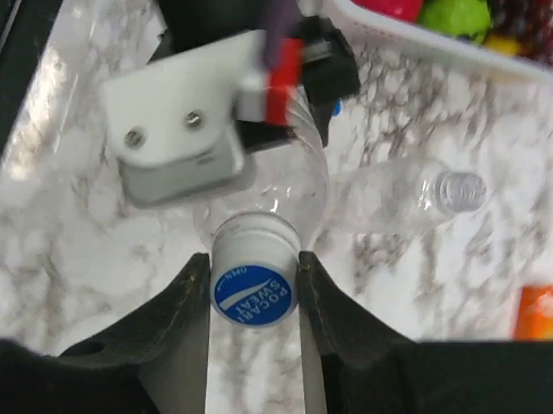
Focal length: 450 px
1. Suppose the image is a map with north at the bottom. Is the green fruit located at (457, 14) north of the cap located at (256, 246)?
No
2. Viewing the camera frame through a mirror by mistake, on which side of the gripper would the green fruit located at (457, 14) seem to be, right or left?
Left
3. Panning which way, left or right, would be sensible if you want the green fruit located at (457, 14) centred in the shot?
Right
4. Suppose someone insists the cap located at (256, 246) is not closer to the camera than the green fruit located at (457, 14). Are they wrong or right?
Wrong
